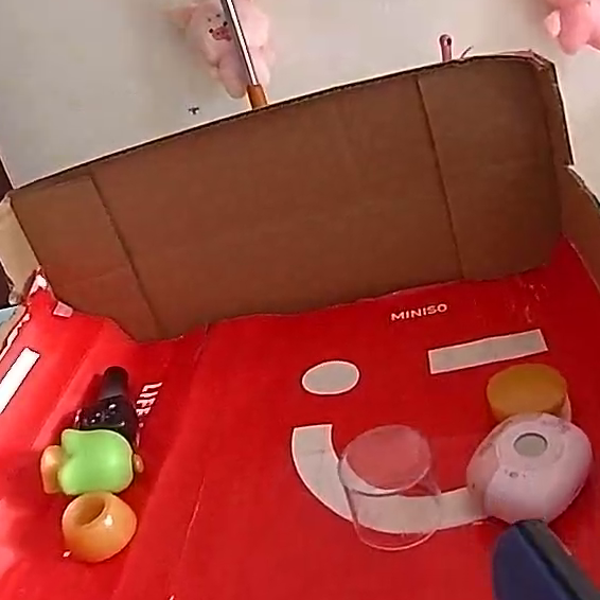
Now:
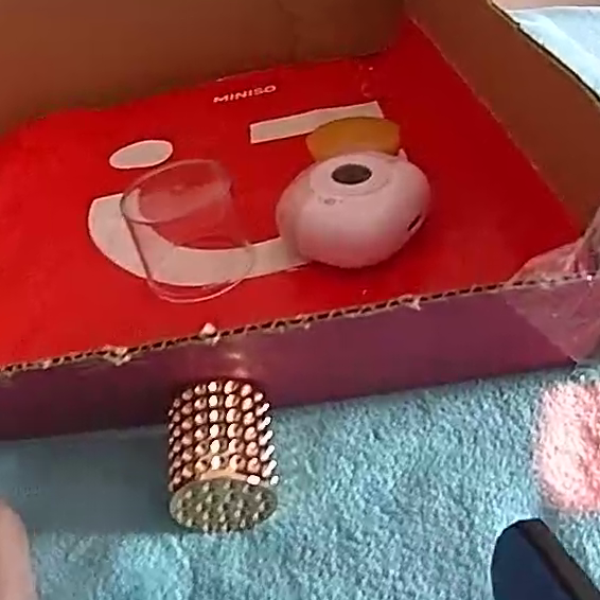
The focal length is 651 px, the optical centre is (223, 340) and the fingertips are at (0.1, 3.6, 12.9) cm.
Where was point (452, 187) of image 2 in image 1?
out of view
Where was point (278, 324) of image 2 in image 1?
out of view
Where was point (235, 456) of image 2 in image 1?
out of view
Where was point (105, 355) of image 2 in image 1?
out of view
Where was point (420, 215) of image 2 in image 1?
[583, 480]
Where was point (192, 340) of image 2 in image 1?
out of view
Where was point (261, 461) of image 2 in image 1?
out of view
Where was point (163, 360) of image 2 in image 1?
out of view
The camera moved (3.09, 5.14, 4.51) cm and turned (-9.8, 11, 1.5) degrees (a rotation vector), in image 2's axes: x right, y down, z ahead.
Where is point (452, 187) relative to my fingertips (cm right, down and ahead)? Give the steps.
Match in image 1: out of view, so can't triangulate
Depth ≈ 22.2 cm
Right of the camera ≈ 8.3 cm
Down from the camera ≈ -5.6 cm
From the fingertips = (right, down, depth) − fingertips = (8.3, -5.6, 22.2) − (0.1, 3.6, 12.9) = (8.2, -9.2, 9.3) cm
Between the fingers? no
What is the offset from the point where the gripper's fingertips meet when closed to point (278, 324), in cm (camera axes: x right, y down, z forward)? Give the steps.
Match in image 1: out of view, so can't triangulate
Depth ≈ 13.9 cm
Right of the camera = (x − centre x) × depth ÷ focal length = (278 − 223) × 13.9 ÷ 651 = 1.2 cm
Down from the camera = (y − centre y) × depth ÷ focal length = (324 − 340) × 13.9 ÷ 651 = -0.3 cm
From the fingertips = (right, down, depth) − fingertips = (1.2, -0.3, 13.9) − (0.1, 3.6, 12.9) = (1.1, -3.9, 1.0) cm
Between the fingers? no
